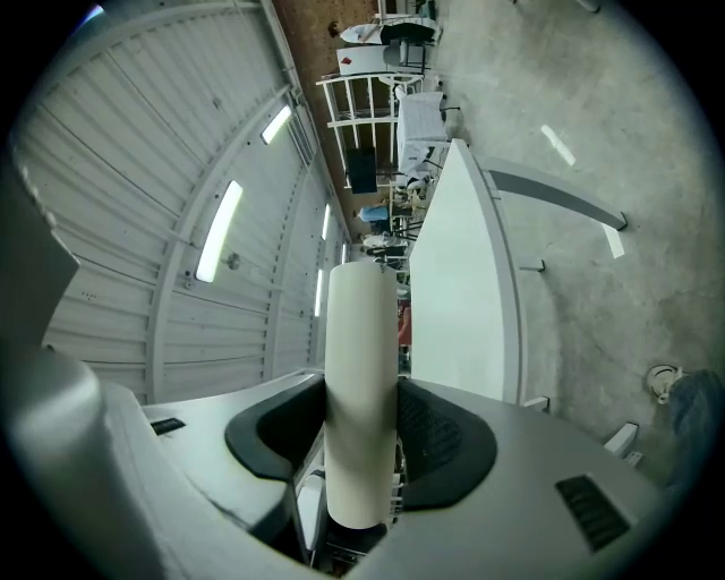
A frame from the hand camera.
Along the camera's viewing axis, pixel (263, 180) is 2.38 metres out.
Between pixel (295, 346) and pixel (407, 233), the nearer to the camera turns out to be pixel (407, 233).
The camera sees pixel (409, 190) at a depth of 2.79 metres.
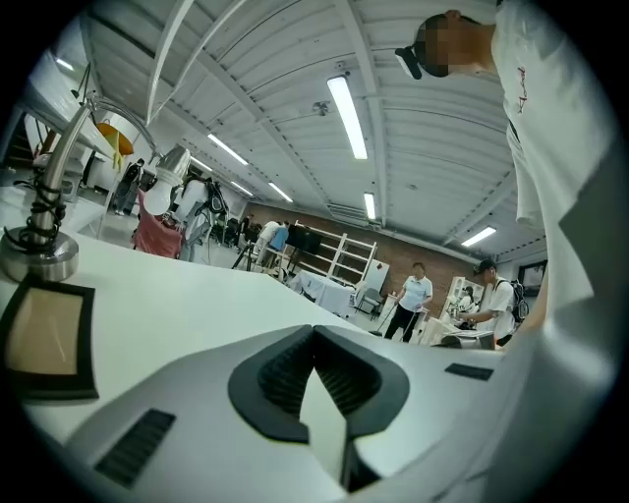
Along the camera's viewing axis, pixel (352, 318) is 3.07 metres out.
Between pixel (295, 150) and pixel (337, 293), the nearer to the camera turns out to be pixel (337, 293).
The camera sees pixel (338, 292) at a depth of 2.03 metres.
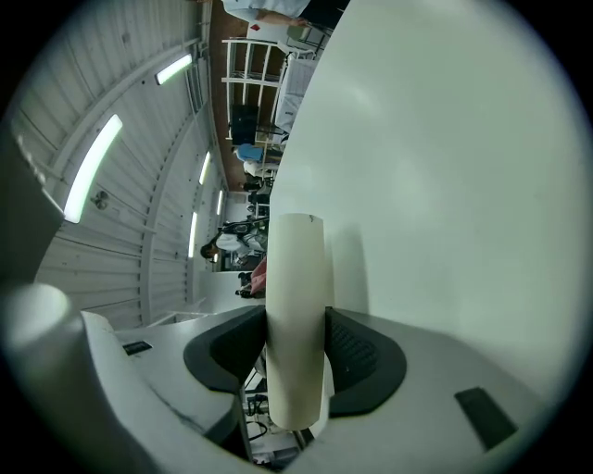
Along the camera's viewing axis, pixel (192, 201) is 3.65 metres out.
Between pixel (249, 225) and pixel (309, 155), the nearer to the camera turns out to be pixel (309, 155).
The camera sees pixel (337, 127) at a depth of 0.11 metres.
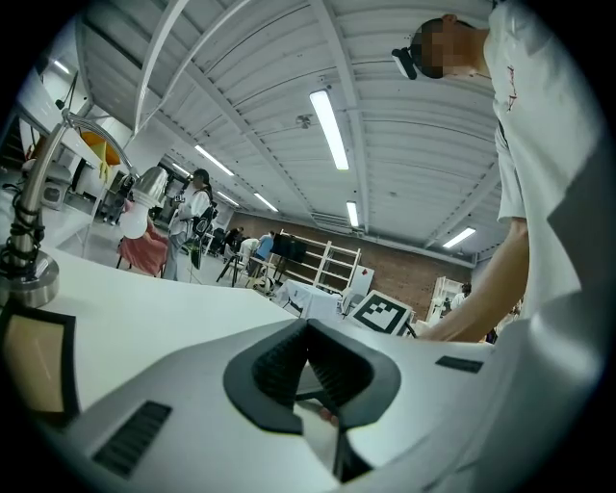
Along the camera's viewing axis, pixel (270, 195) is 4.53 metres out.
Between pixel (178, 177) and pixel (412, 220), the nearer to the camera turns out to be pixel (412, 220).
The camera sees pixel (304, 173) at a depth of 3.03 metres.
